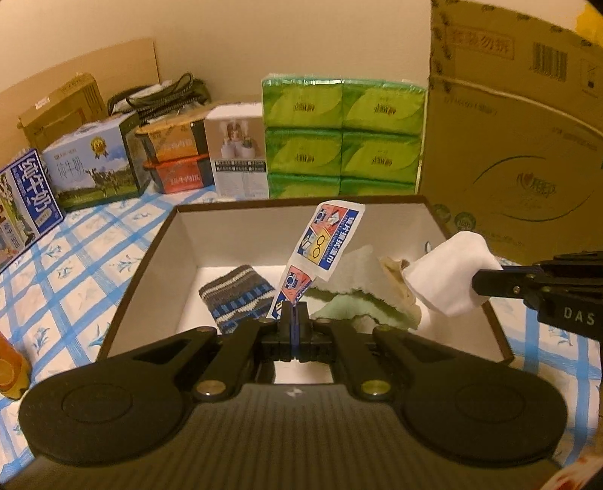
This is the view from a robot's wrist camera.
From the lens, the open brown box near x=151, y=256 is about 29.0 centimeters away.
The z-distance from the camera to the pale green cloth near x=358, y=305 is 30.0 centimeters.
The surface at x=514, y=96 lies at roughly 25.5 centimeters from the camera.
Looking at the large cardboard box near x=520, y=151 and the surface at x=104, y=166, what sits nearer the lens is the large cardboard box near x=520, y=151.
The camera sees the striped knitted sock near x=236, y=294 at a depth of 35.6 centimeters.
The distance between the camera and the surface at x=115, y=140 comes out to 53.8 centimeters.
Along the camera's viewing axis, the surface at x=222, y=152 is 52.7 centimeters out.
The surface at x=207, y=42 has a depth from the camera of 108.1 centimeters.
